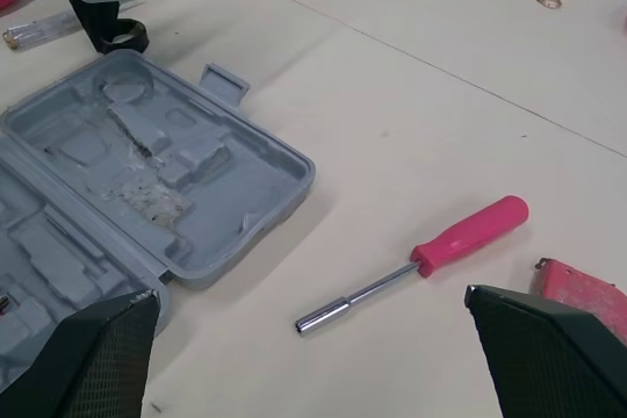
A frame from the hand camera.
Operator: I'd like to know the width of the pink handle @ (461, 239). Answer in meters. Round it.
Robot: Somewhere near 0.02 metres.
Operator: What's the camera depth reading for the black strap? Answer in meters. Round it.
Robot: I'd estimate 0.38 metres.
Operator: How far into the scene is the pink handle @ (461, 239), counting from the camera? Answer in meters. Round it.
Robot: It's roughly 0.30 metres from the lens.
